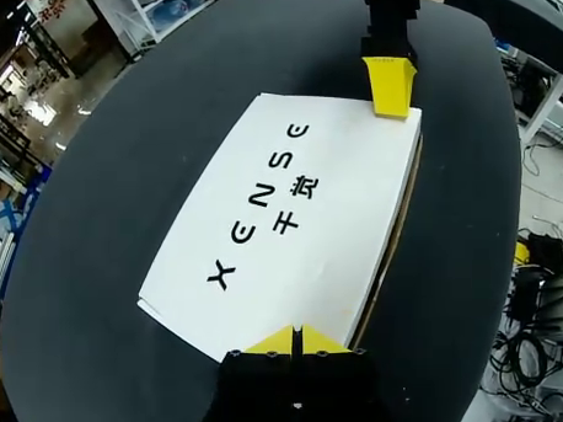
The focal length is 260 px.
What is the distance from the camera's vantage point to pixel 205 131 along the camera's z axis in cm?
26.7

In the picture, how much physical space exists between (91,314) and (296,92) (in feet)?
1.067

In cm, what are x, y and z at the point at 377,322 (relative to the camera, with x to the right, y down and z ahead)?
(6.4, 7.4, 15.2)

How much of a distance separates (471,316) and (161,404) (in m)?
0.252

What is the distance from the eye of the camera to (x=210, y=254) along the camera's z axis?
0.142m

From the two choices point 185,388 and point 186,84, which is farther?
point 186,84

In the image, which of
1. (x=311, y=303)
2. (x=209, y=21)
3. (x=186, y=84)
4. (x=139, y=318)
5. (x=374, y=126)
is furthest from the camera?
(x=209, y=21)

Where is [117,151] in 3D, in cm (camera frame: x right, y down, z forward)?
(-22.9, -8.7, 30.5)

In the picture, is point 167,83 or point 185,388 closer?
point 185,388

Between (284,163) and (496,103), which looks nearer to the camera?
(284,163)

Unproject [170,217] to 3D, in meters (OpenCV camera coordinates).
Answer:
(-0.104, 0.004, 0.228)

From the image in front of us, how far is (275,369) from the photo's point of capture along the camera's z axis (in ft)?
0.236

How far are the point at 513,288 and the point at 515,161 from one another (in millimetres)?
830

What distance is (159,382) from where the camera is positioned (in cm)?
16.4

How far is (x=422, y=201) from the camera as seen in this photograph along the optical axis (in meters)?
0.181

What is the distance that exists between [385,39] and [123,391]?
1.093 ft

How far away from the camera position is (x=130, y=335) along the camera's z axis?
0.614 ft

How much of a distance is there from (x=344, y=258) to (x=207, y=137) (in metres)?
0.209

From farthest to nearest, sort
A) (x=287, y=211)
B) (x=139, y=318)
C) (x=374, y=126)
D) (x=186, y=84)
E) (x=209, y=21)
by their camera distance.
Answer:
(x=209, y=21)
(x=186, y=84)
(x=139, y=318)
(x=374, y=126)
(x=287, y=211)

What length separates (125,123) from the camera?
33.2 centimetres

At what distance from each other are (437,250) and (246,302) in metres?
0.137

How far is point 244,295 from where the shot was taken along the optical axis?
12.3 centimetres

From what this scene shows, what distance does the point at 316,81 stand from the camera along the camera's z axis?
26.3 cm
